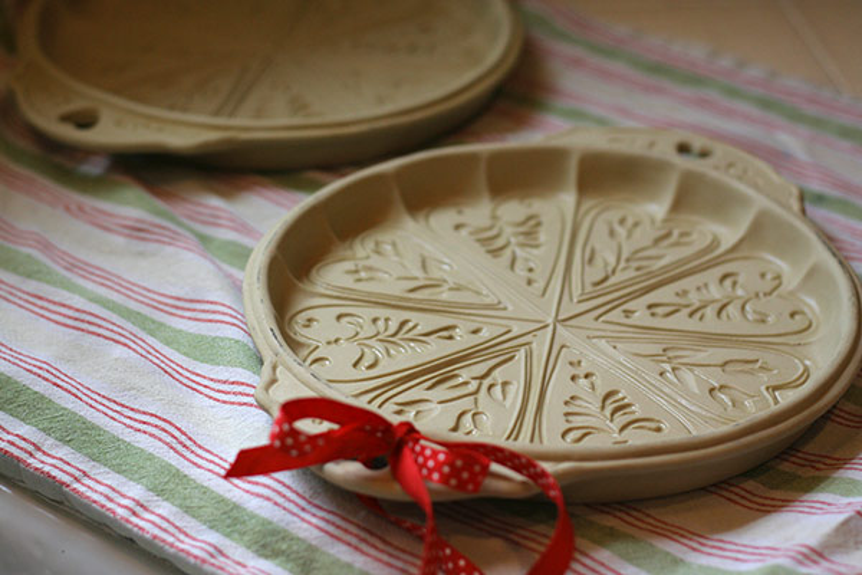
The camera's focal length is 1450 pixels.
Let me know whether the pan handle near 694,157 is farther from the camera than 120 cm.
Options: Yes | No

No

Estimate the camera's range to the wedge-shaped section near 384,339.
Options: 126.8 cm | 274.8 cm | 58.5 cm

58.5 cm

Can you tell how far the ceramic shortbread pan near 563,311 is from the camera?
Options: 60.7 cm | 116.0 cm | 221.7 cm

60.7 cm

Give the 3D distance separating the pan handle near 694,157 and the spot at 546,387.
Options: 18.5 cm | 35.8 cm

18.5 cm

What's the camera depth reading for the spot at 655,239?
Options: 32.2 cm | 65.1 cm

65.1 cm

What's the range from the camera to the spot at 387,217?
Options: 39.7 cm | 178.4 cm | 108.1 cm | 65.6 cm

65.6 cm

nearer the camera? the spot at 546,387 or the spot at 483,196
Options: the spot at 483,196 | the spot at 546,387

the spot at 546,387

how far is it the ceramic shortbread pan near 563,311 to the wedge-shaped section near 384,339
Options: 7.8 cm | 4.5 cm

7.8 cm

